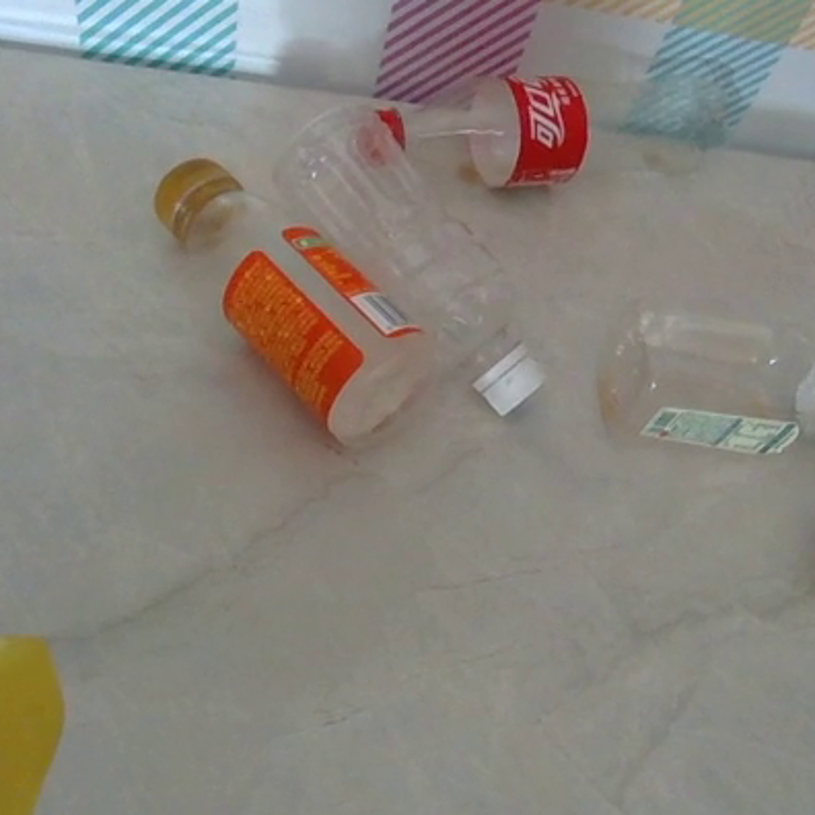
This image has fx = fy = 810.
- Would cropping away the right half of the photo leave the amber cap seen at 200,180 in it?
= yes
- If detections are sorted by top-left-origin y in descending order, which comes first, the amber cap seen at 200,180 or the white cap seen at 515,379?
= the white cap
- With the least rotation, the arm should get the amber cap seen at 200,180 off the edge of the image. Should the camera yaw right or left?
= right
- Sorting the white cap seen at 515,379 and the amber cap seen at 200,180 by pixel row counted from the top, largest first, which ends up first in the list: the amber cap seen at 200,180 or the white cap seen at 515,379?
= the white cap
